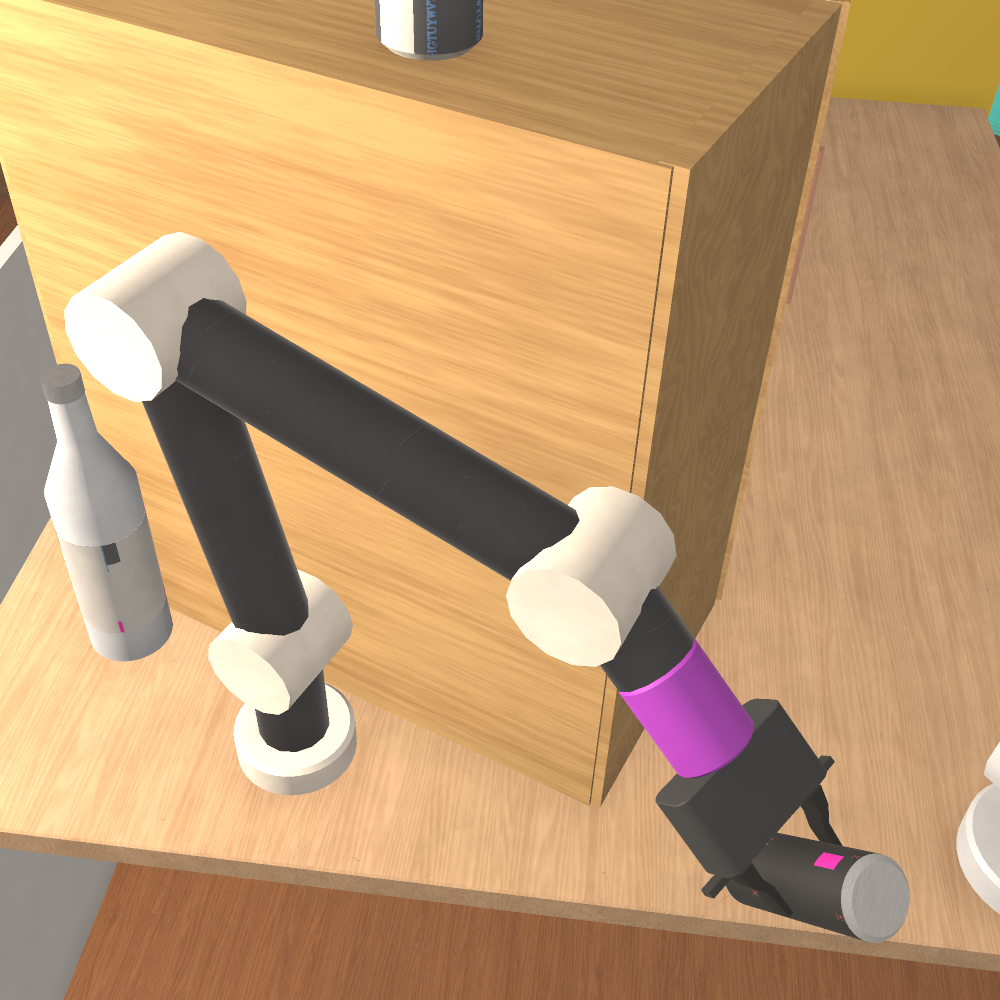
farther target (the bottle seen at (x=102, y=528), the can seen at (x=832, y=887)): The bottle
farther target (point (x=815, y=66), point (x=317, y=757)): Point (x=317, y=757)
farther target (point (x=293, y=543), point (x=189, y=70)): Point (x=293, y=543)
point (x=108, y=550) observed depth: 102.1 cm
point (x=902, y=933) distance from viewpoint: 93.7 cm
camera depth of point (x=544, y=669): 93.0 cm
